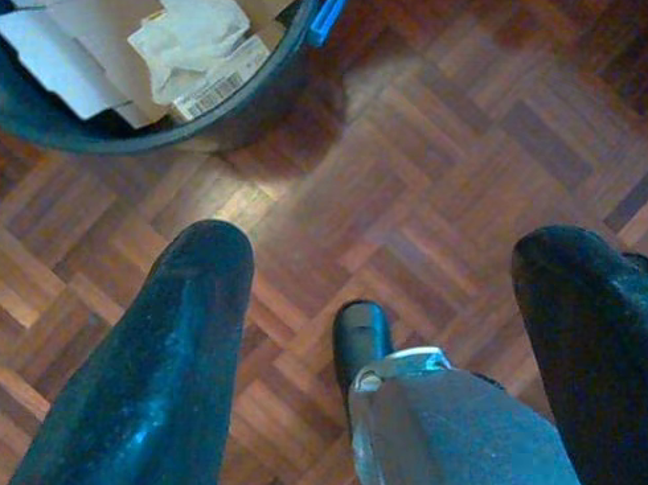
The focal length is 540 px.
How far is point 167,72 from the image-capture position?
48.7cm

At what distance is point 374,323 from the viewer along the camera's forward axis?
60.6cm

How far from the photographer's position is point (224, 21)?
0.475 meters

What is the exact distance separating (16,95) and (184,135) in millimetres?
137

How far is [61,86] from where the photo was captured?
16.63 inches

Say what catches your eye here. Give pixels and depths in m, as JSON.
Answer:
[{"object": "crumpled tissue", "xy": [191, 28], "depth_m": 0.482}, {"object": "black bin", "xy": [315, 23], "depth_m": 0.372}, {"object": "parquet floor", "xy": [448, 142], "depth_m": 0.620}]

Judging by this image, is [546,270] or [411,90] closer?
[546,270]

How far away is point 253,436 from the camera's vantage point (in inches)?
25.32

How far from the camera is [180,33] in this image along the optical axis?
1.591ft

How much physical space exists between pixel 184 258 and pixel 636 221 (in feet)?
2.185

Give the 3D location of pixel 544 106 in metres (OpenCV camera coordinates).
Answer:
(0.258, -0.159, 0.610)

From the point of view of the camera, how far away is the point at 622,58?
0.599m

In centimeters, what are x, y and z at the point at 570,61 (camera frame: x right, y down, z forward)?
(28.9, -21.2, 60.5)

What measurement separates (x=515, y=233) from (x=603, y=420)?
1.919 feet

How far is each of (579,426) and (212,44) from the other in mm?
473

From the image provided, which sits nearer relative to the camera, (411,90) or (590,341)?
(590,341)

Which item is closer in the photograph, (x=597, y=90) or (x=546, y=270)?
(x=546, y=270)

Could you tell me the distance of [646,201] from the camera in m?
0.615
